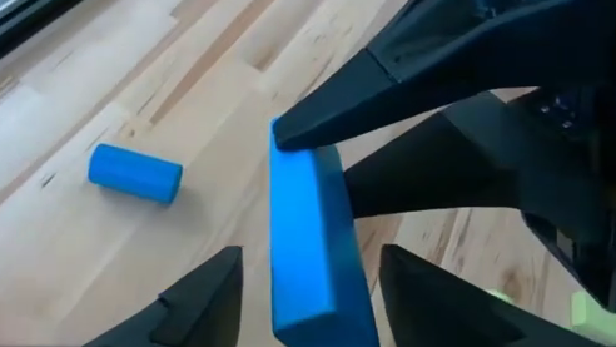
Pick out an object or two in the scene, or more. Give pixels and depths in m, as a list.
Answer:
- blue bar (312, 257): 0.086 m

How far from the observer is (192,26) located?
40.3cm

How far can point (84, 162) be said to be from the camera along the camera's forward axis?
30.5 centimetres

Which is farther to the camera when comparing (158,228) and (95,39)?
(95,39)

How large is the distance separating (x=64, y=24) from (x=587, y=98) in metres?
0.405

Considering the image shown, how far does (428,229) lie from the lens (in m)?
0.362

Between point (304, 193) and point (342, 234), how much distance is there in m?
0.014

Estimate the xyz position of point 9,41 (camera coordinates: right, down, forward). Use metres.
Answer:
(-0.253, -0.112, 0.330)

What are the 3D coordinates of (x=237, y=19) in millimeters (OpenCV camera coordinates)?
(-74, -160, 425)

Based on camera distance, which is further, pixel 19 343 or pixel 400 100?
pixel 19 343

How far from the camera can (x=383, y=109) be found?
10.7 cm

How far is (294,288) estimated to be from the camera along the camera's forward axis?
0.271 feet

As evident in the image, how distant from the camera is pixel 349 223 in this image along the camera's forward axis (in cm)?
10.9

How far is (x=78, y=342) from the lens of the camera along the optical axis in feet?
0.806

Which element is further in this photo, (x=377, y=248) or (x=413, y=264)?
(x=377, y=248)

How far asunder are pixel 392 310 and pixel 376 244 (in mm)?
247

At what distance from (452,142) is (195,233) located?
0.222 m

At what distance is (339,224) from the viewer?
100 mm
